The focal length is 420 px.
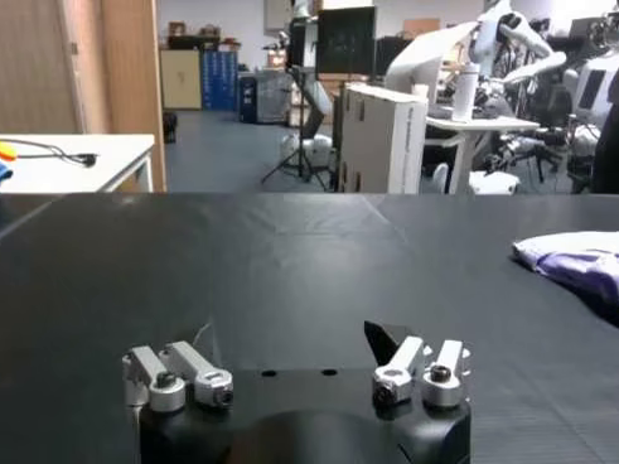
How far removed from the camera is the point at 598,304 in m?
0.44

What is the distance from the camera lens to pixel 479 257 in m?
0.52

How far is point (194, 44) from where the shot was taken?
6.63 metres

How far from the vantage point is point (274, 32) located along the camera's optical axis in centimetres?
661.9

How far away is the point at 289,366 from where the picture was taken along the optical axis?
1.081 ft

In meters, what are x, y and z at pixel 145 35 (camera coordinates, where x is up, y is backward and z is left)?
(0.934, -1.911, 0.782)

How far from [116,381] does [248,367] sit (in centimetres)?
10.1

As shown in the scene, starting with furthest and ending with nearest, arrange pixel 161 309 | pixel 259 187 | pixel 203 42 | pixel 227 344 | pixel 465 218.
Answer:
pixel 203 42
pixel 259 187
pixel 465 218
pixel 161 309
pixel 227 344

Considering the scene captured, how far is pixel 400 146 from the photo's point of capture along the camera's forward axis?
56.48 inches

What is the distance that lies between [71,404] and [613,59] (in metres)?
2.32

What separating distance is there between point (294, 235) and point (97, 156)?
0.66 m

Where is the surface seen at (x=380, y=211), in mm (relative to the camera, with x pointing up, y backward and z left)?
(32, -659, -109)

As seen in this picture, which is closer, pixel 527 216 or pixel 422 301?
pixel 422 301

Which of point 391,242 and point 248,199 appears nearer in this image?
point 391,242

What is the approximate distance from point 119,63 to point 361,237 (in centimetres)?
205.3

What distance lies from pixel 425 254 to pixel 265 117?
20.906ft

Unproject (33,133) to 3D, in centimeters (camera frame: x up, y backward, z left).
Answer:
(46.6, -183.8, 130.0)

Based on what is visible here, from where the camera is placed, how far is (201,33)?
6.61 m

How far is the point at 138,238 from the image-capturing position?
0.53 metres

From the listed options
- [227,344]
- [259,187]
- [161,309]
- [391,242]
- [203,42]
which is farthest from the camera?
[203,42]

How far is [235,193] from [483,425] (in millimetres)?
523

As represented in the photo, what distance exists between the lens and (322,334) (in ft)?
1.21

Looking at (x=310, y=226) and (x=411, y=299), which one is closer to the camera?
(x=411, y=299)
